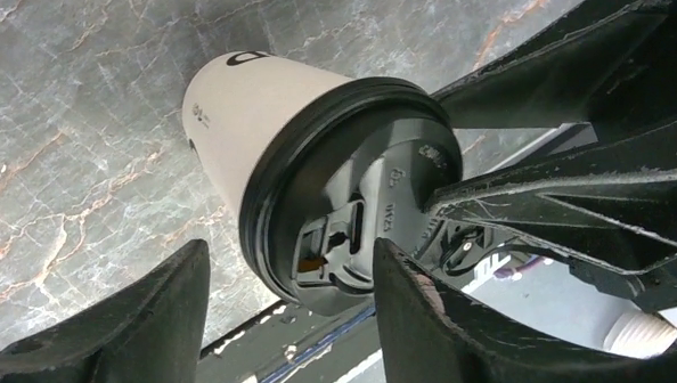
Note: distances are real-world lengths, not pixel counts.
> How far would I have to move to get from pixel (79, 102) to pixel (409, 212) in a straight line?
152 millimetres
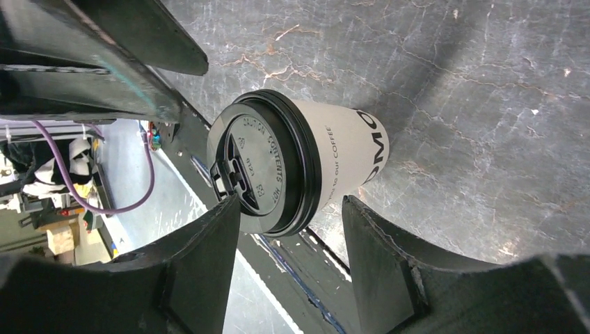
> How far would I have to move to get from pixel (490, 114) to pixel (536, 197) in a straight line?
58 millimetres
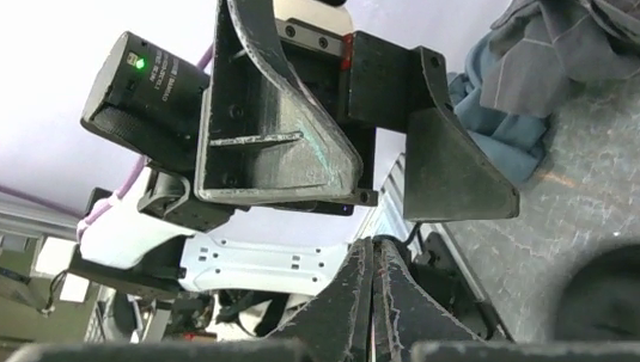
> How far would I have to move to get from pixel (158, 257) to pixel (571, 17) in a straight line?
475 millimetres
